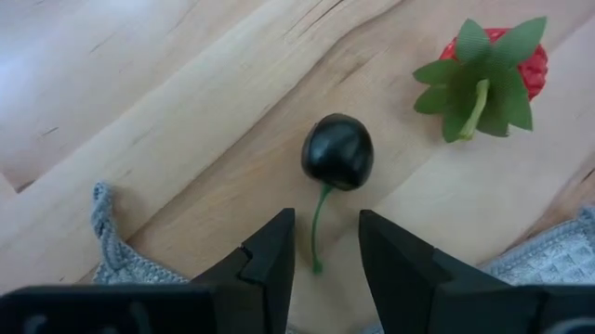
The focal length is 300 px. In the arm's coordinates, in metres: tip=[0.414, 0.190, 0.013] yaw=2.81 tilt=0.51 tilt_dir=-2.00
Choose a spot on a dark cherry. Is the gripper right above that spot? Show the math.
Dark cherry: at (338, 151)
Spot straight below the gripper: (327, 222)
Offset right in the picture ≈ 0.002 m
Offset up in the picture ≈ 0.023 m
Picture right, in the arm's axes = (cos(yaw), sin(yaw)) = (cos(2.81), sin(2.81)) = (-0.946, 0.326)
Picture up, in the arm's axes = (-sin(yaw), cos(yaw)) = (-0.326, -0.946)
Move = offset right · picture right + offset up · picture up = 0.002 · (-0.946, 0.326) + 0.023 · (-0.326, -0.946) = (-0.009, -0.021) m
Goal = tip + move = (0.414, 0.190) + (-0.009, -0.021) = (0.405, 0.169) m
Distance to move = √((-0.009)² + (-0.021)²) = 0.023 m
Lined up (within 0.02 m)? 0.023 ≥ 0.02, so no
